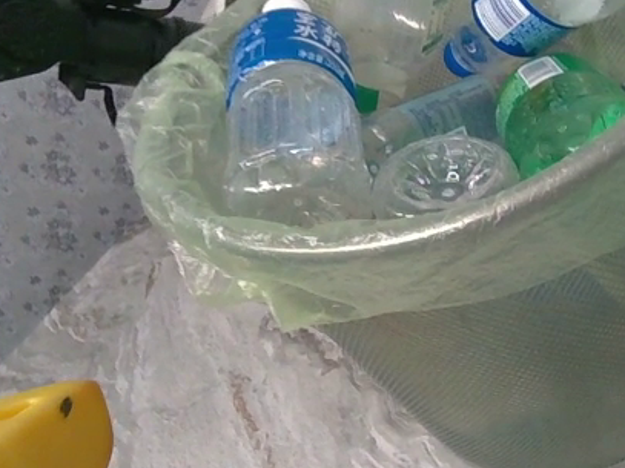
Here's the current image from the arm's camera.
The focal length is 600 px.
how far in front of the tool tip is the blue label seen at x=280, y=36, along the approach
(in centimeters) Number only. Answer: 21.9
how much do we translate the arm in the plane at right angles to the fingers to target the blue label seen at x=280, y=36
(in centimeters) Answer: left 5.6, then up 1.2
Is the gripper lined up with the bottle seen at x=297, y=171 to within 2 centimeters? Write 1 for yes and 0 for no. Answer: 0
Determine if the end effector, advanced 4.3 centimeters along its pointing direction, would still be short of the bin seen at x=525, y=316. Write 1 for yes and 0 for no. Answer: 1
